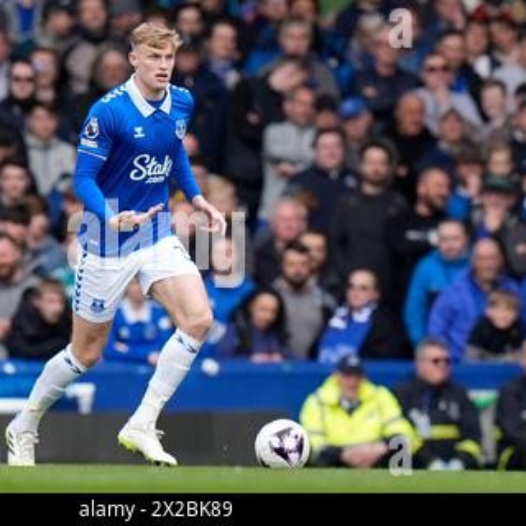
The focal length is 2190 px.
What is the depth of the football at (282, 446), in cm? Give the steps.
Opposite edges: (253, 444), (309, 444)
Real size ≈ 32.7 cm
Size in pixels = 309 − 253 = 56 px
Depth = focal length × real size ÷ size in pixels = 2190 × 32.7 ÷ 56 = 1278.8 cm
